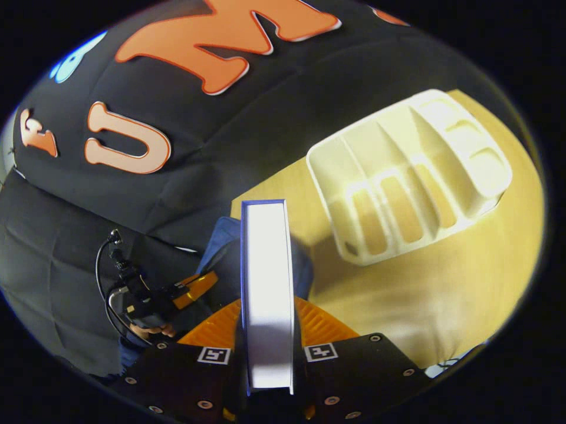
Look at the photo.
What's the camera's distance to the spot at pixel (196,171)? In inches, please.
22.0 in
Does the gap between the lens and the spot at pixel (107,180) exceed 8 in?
yes
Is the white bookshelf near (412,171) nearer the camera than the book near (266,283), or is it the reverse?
the book
